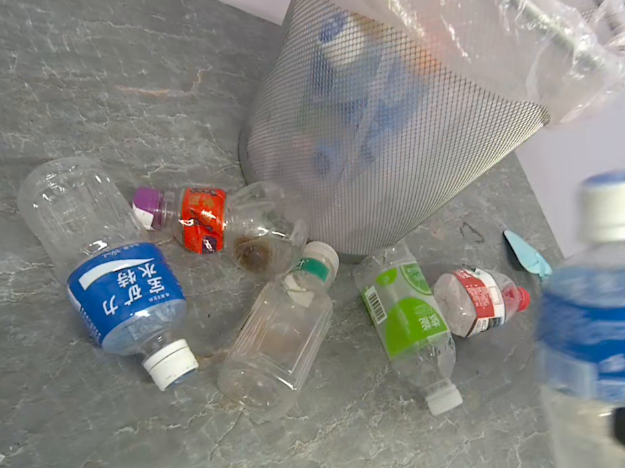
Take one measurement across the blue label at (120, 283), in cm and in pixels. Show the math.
Real size ≈ 4.4 cm
Edge pixels: (104, 252), (136, 313)
Size in pixels = √((136 − 104)² + (313 − 252)²) = 69 px
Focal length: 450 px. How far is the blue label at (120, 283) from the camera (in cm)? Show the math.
Distance = focal length × real size / size in pixels = 450 × 4.4 / 69 = 28.7 cm
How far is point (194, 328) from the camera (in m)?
0.373
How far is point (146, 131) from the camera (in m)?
0.435
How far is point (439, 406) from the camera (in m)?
0.432
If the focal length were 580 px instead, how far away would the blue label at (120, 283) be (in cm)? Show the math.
Distance = focal length × real size / size in pixels = 580 × 4.4 / 69 = 37.0 cm
